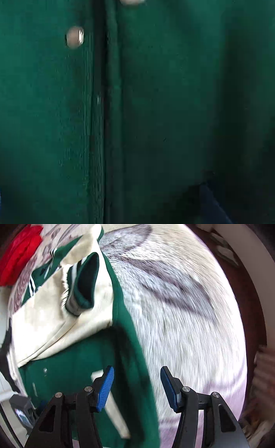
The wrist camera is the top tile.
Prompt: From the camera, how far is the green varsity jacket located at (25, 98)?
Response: 0.118 meters or so.

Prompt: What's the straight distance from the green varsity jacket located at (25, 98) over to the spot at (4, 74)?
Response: Roughly 0.020 meters in a straight line.

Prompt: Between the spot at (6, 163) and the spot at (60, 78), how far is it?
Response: 0.058 meters or so.

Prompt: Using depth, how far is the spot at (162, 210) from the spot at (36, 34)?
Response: 0.117 meters or so.

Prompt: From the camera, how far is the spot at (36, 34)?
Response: The spot at (36, 34) sits about 0.120 meters away.

